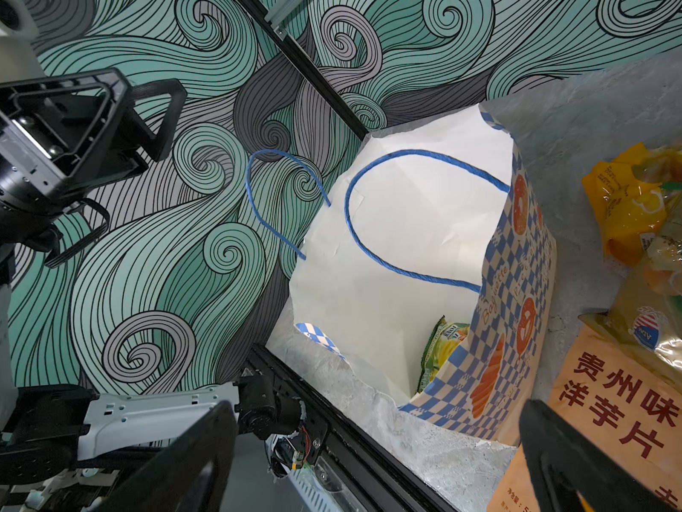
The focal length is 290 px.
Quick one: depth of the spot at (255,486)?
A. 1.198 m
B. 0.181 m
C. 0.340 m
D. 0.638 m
D

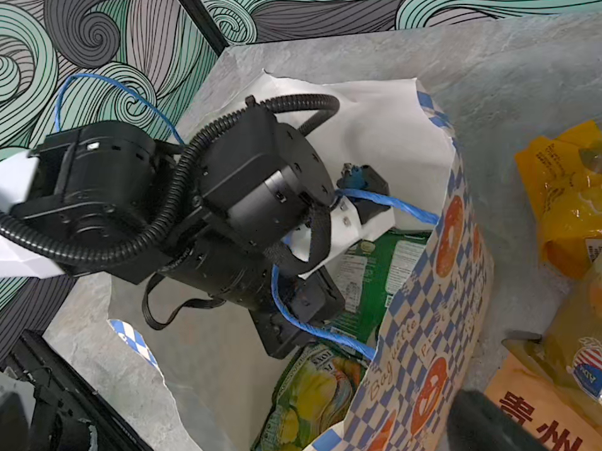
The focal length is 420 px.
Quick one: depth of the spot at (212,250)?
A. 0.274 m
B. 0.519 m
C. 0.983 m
A

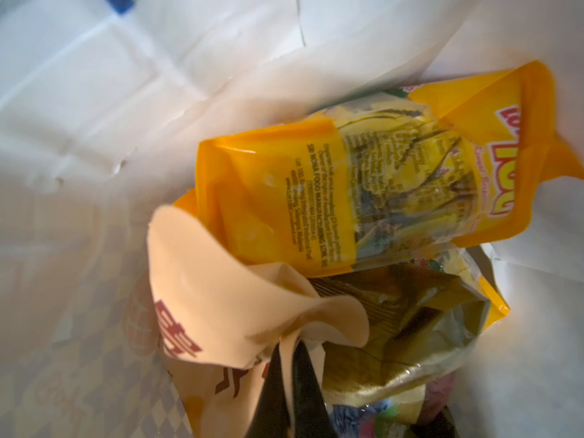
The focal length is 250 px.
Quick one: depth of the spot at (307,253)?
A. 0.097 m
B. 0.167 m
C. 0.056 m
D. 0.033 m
A

